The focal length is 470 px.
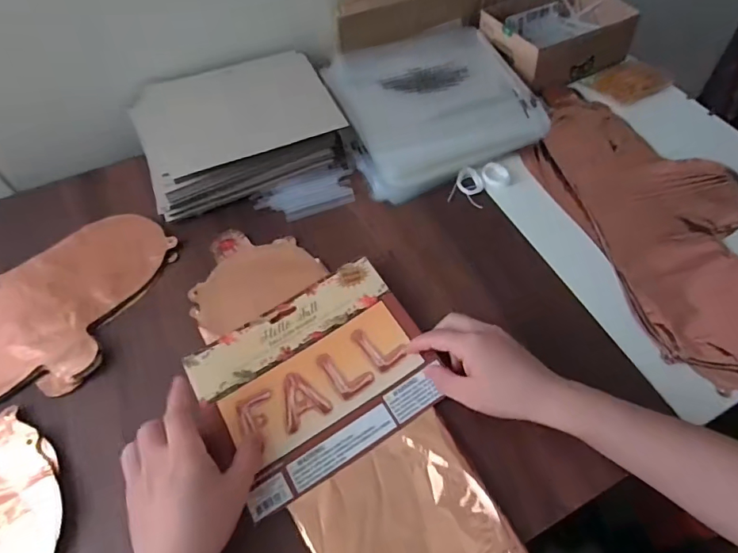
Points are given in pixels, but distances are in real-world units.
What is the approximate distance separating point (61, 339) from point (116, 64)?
1.869 ft

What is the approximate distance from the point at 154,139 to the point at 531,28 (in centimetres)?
53.7

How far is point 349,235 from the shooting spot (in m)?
0.515

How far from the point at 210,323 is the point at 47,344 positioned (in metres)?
0.144

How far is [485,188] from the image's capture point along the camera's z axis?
53.5 centimetres

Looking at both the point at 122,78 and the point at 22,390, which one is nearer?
the point at 22,390

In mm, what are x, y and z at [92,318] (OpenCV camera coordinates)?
(-260, 40, 478)

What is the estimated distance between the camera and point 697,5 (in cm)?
75.2

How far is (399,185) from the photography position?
0.536m

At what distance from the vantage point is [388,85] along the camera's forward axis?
23.23 inches

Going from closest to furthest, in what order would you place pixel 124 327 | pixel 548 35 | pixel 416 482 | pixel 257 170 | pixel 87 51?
1. pixel 416 482
2. pixel 124 327
3. pixel 257 170
4. pixel 548 35
5. pixel 87 51

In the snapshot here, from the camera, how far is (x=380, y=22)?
598 mm

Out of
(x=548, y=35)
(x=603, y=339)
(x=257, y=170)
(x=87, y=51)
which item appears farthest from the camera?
(x=87, y=51)

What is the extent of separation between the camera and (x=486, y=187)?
0.534 m

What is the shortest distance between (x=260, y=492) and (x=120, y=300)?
24.2 cm

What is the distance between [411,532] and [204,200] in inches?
15.55

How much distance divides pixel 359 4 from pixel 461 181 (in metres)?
0.255

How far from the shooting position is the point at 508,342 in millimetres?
368

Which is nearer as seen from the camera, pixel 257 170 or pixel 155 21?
pixel 257 170

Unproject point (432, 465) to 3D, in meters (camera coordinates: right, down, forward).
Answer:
(0.052, 0.149, 0.369)

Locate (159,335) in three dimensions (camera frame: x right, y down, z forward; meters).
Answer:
(-0.194, 0.056, 0.467)

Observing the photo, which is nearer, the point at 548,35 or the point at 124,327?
the point at 124,327

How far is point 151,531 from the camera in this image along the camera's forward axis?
32.6 cm
